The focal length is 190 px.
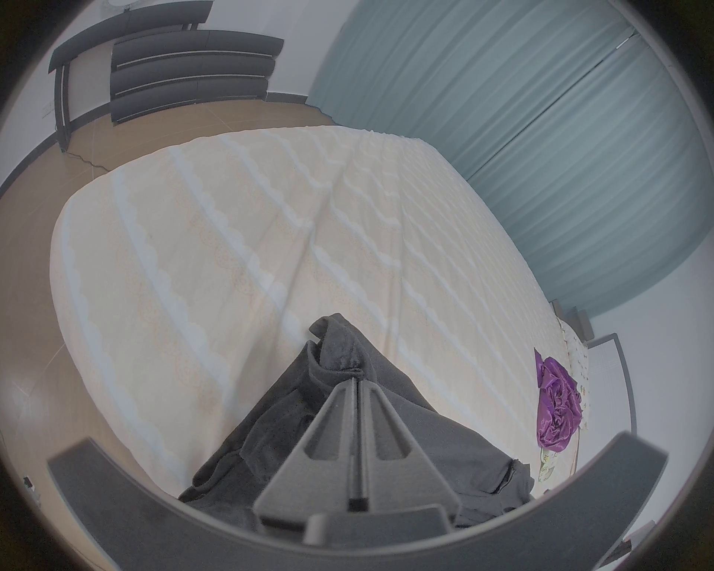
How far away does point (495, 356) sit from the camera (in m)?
0.313

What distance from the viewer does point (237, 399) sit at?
0.114 meters

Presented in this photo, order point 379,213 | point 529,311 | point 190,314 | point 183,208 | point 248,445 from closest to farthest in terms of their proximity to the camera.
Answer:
point 248,445, point 190,314, point 183,208, point 379,213, point 529,311

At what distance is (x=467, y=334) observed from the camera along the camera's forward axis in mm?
290

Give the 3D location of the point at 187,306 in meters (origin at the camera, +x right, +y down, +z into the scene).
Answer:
(-0.131, 0.016, 0.121)

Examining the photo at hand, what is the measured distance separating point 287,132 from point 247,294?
11.99 inches

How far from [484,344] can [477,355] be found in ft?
0.148

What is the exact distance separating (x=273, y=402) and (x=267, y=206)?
0.645 feet

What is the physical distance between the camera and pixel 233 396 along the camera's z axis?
0.374ft

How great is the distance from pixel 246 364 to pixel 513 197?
170.7 centimetres

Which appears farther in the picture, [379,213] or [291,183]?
[379,213]

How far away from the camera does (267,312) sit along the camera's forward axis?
0.506ft

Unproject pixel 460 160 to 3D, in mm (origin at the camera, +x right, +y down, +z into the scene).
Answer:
(765, -917, 1152)

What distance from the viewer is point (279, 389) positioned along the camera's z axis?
13.0 cm

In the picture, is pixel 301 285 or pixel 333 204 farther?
pixel 333 204

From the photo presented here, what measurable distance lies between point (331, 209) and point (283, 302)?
0.151 meters

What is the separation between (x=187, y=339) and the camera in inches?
4.42

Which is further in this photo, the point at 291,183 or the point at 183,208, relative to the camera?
the point at 291,183

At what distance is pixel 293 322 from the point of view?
16.3cm

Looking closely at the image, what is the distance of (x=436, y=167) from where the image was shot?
2.299ft

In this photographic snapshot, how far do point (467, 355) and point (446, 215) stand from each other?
1.183 ft

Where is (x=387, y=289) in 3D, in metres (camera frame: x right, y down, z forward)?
(0.039, 0.005, 0.236)

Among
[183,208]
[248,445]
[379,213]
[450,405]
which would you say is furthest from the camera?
[379,213]
